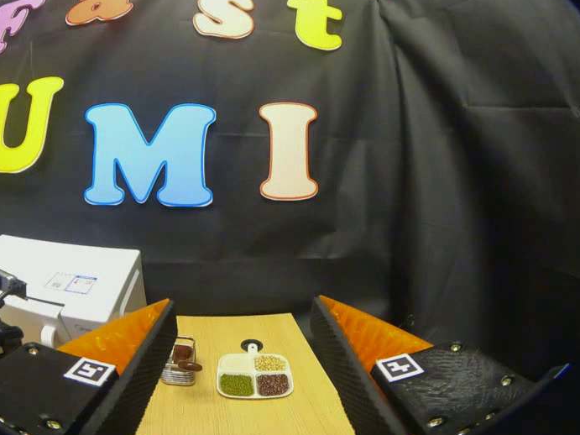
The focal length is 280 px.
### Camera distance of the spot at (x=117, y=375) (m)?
0.065 m

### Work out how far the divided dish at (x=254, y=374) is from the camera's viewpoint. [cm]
47.4 cm

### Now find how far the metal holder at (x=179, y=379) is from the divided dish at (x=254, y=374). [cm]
15.4 cm

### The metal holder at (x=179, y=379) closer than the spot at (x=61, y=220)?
Yes

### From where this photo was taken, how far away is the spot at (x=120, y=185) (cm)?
57.6 cm

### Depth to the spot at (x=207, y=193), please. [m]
0.657 m

